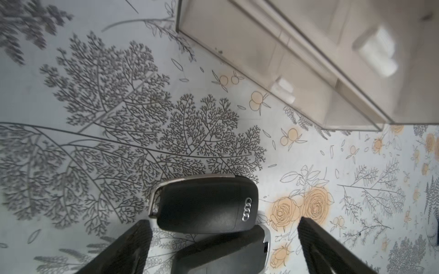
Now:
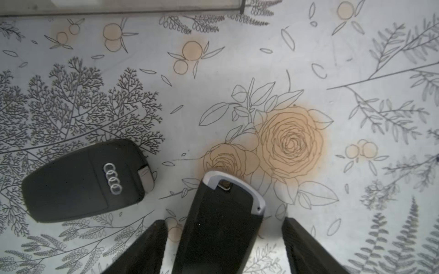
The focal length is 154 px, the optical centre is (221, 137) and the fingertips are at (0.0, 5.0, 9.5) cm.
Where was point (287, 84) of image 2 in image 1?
[324, 175]
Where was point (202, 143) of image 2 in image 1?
[277, 193]
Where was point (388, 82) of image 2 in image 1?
[355, 190]
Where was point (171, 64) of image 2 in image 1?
[280, 136]
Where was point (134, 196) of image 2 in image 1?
[251, 226]
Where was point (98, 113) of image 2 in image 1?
[224, 146]
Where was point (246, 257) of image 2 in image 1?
out of view
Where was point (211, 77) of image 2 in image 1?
[295, 154]
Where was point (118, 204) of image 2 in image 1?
[239, 228]
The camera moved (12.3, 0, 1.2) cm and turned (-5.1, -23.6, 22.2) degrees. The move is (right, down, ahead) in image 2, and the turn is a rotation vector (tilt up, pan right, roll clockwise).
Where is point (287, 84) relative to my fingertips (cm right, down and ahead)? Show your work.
Match in image 1: (324, 175)
Lens distortion: small
Corrected for the turn = (324, 175) rotated by (5.1, 23.6, -22.2) degrees = (468, 97)
Parallax in x = 468 - 287 = 181 px
Pixels from centre = 468 - 221 = 247 px
Depth = (focal length · move right - pixels from centre · move ahead) / parallax = (154 · 12.3 - 247 · 1.2) / 181 = (1894.2 - 296.4) / 181 = 1597.8 / 181 = 8.8 cm
Right of the camera ≈ 3.7 cm
Down from the camera ≈ -2.8 cm
From the fingertips = (right, down, depth) - fingertips = (3.7, -2.8, 8.8) - (0.0, 5.0, 9.5) = (3.7, -7.8, -0.7) cm
Between the fingers? no
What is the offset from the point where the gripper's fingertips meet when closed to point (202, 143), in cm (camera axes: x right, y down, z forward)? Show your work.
Match in image 1: (277, 193)
Lens distortion: small
Corrected for the turn = (277, 193) rotated by (5.1, 23.6, -22.2) degrees = (385, 146)
Parallax in x = 385 - 202 = 183 px
Pixels from centre = 385 - 221 = 164 px
Depth = (focal length · move right - pixels from centre · move ahead) / parallax = (154 · 12.3 - 164 · 1.2) / 183 = (1894.2 - 196.8) / 183 = 1697.4 / 183 = 9.3 cm
Right of the camera = (x - centre x) · depth / focal length = (202 - 221) · 9.3 / 154 = -1.1 cm
Down from the camera = (y - centre y) · depth / focal length = (143 - 137) · 9.3 / 154 = 0.4 cm
From the fingertips = (right, down, depth) - fingertips = (-1.1, 0.4, 9.3) - (0.0, 5.0, 9.5) = (-1.1, -4.6, -0.2) cm
Between the fingers? no
